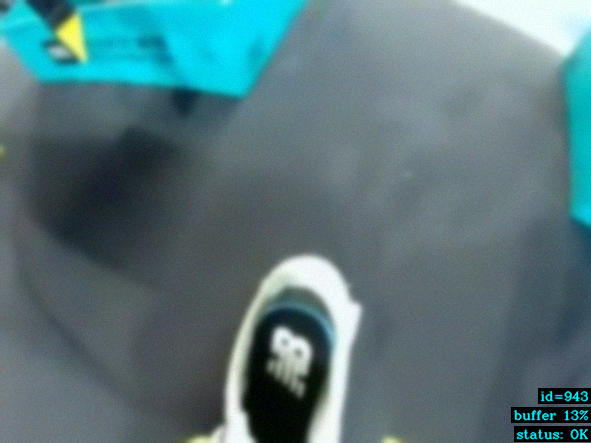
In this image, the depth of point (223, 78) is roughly 390 millimetres.
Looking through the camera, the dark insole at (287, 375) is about 253 millimetres away.
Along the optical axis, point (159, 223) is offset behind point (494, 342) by 49 millimetres.
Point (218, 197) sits 368 millimetres from the camera.
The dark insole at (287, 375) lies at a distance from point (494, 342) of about 214 millimetres.
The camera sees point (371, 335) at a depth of 318 millimetres.
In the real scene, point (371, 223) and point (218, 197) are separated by 154 millimetres, point to point.
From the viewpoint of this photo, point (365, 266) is 340 millimetres away.
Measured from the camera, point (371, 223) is 354 millimetres away.
